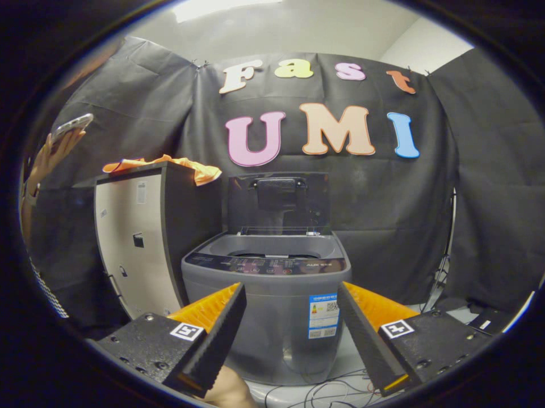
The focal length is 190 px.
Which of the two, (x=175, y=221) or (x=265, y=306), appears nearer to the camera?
(x=265, y=306)

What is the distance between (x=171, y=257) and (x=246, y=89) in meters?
1.037

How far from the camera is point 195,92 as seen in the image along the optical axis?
90.5cm

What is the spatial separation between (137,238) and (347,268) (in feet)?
1.619

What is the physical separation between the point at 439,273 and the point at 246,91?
169.9 cm

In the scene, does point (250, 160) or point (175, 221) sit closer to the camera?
point (175, 221)

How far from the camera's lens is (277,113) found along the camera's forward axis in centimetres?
82.1

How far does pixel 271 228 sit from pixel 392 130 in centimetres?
80.4

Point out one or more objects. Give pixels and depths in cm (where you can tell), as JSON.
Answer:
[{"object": "grey top-loading washing machine", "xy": [268, 311], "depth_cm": 30.0}, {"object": "crumpled orange cloth garment", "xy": [206, 174], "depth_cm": 50.3}, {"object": "dark side panel", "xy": [193, 234], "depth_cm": 47.6}, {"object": "pale phone", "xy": [72, 126]}]

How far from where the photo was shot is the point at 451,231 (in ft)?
2.205

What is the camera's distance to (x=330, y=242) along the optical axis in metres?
0.494

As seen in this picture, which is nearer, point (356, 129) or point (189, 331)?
point (189, 331)

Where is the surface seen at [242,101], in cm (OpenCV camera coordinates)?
(-18.2, -64.6, 87.4)

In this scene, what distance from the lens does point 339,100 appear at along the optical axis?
773mm

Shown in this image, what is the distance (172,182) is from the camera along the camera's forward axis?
38.6 centimetres

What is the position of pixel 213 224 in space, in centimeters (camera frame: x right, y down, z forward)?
(-20.2, 7.7, 61.2)

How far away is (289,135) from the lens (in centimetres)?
80.7

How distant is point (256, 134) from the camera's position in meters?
0.849
